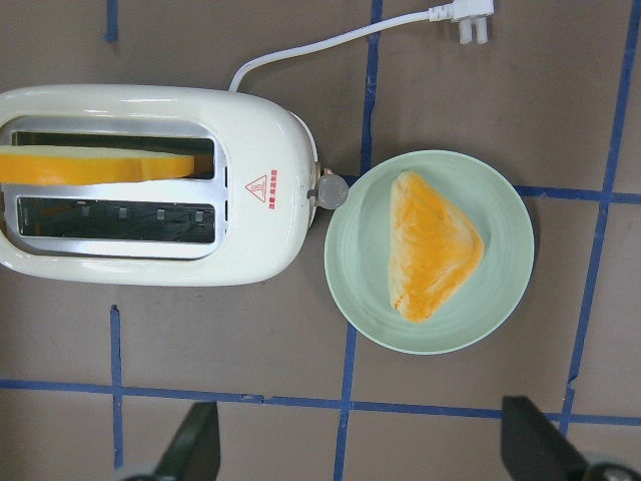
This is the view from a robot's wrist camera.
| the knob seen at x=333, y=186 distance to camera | 12.6 inches |
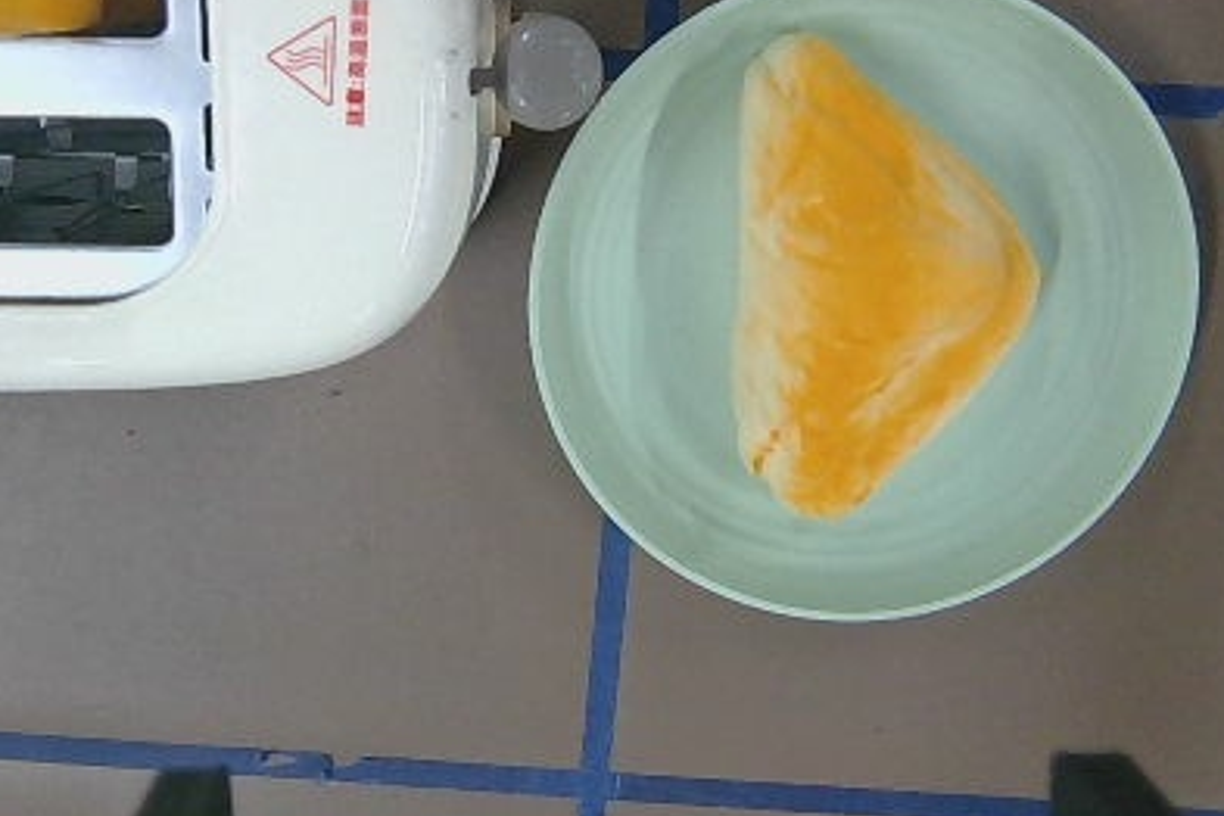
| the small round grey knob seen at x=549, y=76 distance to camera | 12.1 inches |
